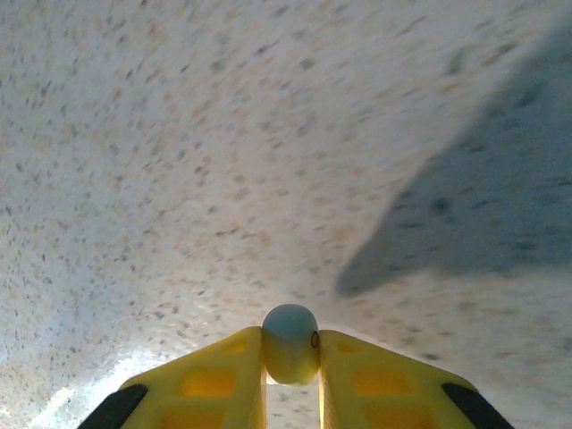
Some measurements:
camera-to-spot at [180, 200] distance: 12 cm
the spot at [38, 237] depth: 16 cm
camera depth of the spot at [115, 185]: 13 cm
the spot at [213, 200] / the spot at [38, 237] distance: 10 cm
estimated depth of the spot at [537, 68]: 7 cm
